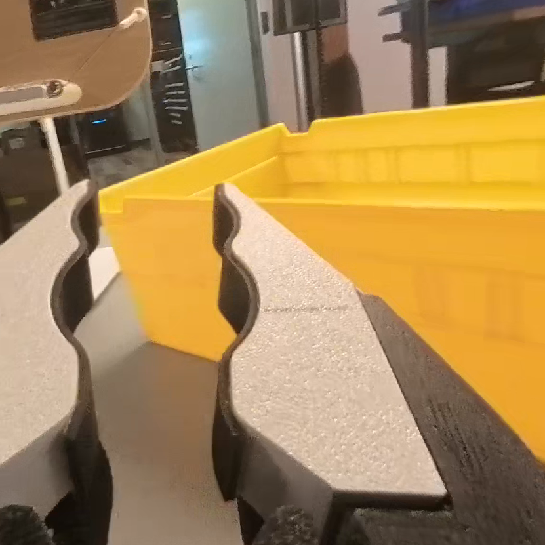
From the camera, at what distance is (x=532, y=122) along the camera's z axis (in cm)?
35.8

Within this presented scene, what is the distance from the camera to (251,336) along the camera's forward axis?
0.287 feet

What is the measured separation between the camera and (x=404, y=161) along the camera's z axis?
1.326 feet

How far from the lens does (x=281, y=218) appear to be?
226 mm

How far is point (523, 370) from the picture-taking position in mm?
209
